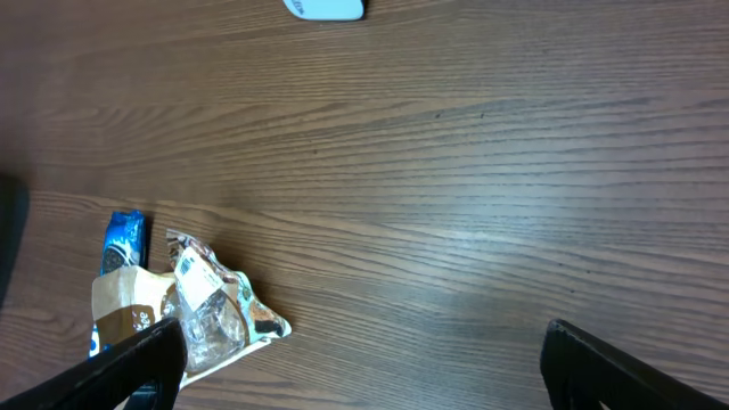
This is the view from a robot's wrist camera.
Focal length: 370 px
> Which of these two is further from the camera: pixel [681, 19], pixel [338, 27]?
pixel [338, 27]
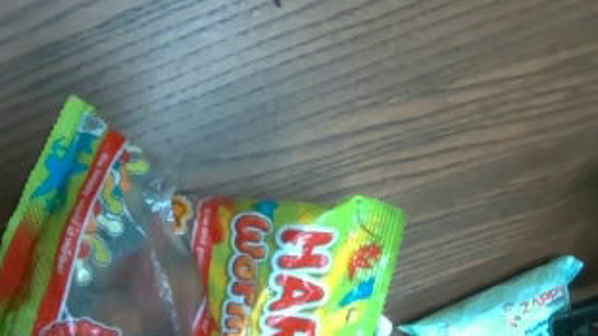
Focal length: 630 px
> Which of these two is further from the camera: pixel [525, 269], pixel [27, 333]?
pixel [525, 269]
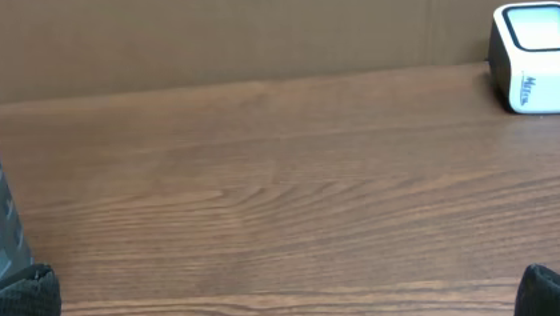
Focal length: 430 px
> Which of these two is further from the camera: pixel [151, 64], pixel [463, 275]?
pixel [151, 64]
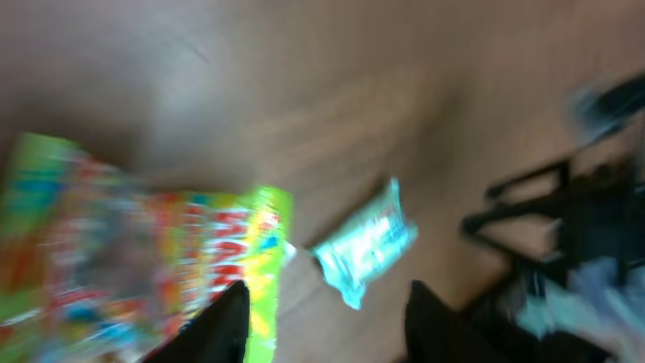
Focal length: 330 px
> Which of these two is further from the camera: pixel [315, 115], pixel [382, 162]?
pixel [382, 162]
